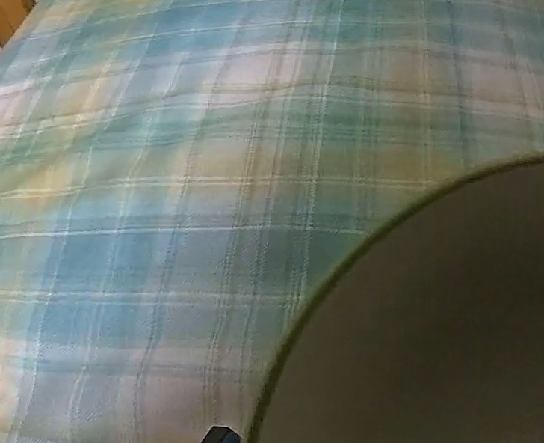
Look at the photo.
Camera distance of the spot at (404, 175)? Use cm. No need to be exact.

19 centimeters

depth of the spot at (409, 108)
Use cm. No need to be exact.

22 centimeters

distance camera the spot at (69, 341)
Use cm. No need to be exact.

18 centimeters

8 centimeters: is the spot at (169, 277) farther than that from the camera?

yes

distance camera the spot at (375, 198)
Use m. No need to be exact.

0.19 meters

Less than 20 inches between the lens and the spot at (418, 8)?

yes

